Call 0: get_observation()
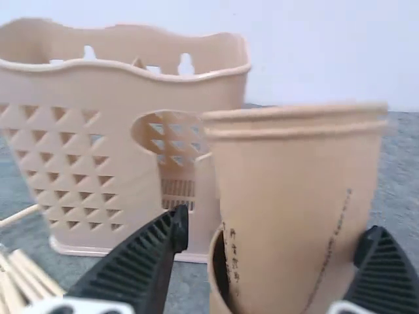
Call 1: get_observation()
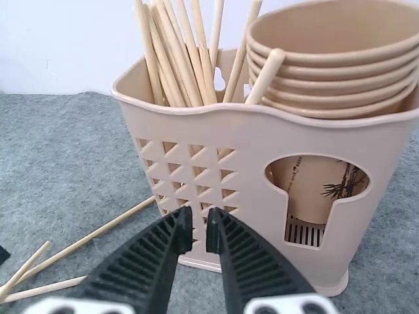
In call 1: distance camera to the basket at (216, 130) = 14.5 centimetres
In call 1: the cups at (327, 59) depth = 10.7 centimetres
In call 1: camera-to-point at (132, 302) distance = 7.6 centimetres
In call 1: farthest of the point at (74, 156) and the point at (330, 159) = the point at (74, 156)
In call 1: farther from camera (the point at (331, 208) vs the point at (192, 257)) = the point at (192, 257)
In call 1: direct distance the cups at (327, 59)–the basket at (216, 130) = 6.0 centimetres
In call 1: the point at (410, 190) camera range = 28.8 centimetres
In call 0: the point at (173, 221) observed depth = 11.2 centimetres
